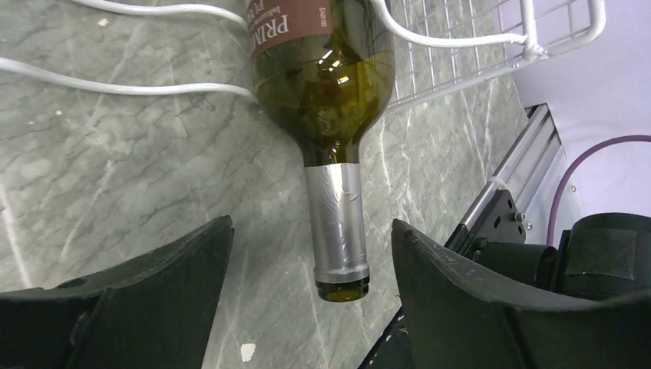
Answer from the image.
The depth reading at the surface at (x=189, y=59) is 0.177 m.
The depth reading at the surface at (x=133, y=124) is 0.159 m.
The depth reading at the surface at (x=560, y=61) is 0.418 m.
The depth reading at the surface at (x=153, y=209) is 0.161 m.
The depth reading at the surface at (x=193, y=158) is 0.174 m.
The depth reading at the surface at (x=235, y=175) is 0.187 m.
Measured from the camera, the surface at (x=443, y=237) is 0.298 m away.
